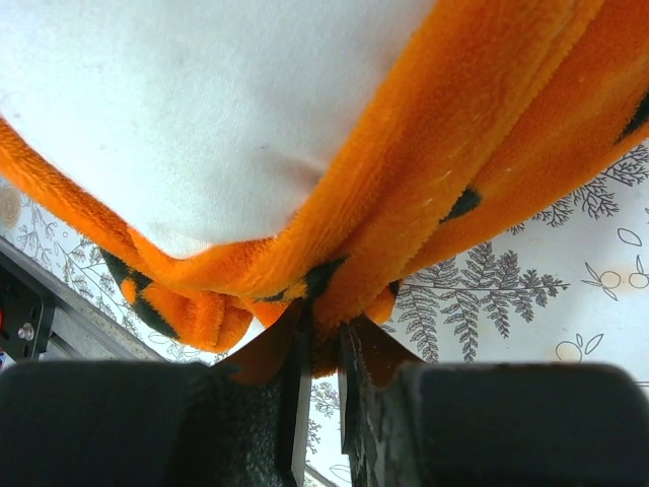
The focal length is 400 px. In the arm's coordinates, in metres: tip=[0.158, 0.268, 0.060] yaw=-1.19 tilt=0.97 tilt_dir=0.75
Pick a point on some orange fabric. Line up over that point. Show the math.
Orange fabric: pixel (508, 100)
Spot straight below the gripper: (374, 287)
Error right in the picture ≈ 0.067 m
Error up in the picture ≈ 0.051 m
Picture right, in the arm's axes = (cos(yaw), sin(yaw)) = (cos(-1.19), sin(-1.19)) = (0.372, -0.928)
Picture up, in the arm's axes = (-sin(yaw), cos(yaw)) = (0.928, 0.372)
Move = error right × picture right + error up × picture up = 0.067 × (0.372, -0.928) + 0.051 × (0.928, 0.372) = (0.072, -0.043) m
Goal = tip + move = (0.158, 0.268) + (0.072, -0.043) = (0.230, 0.225) m
Distance to move = √(0.072² + (-0.043)²) = 0.084 m
Lined up before moving (within 0.02 m)? 0.084 ≥ 0.02, so no
